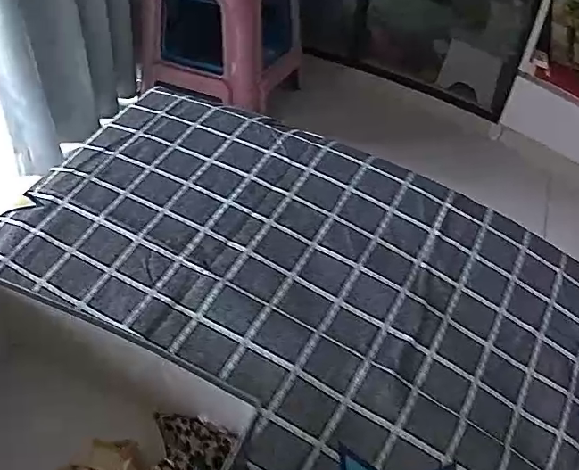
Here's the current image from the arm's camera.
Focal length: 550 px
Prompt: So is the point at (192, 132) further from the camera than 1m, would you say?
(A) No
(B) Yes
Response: A

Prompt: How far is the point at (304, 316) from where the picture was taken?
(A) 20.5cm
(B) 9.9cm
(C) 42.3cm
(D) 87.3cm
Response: C

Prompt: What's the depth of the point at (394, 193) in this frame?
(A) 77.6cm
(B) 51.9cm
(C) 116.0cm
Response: B

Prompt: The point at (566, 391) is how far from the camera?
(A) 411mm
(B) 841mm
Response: A

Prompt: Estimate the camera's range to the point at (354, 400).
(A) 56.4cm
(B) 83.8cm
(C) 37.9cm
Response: C

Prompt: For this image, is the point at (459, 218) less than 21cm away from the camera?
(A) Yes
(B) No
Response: B

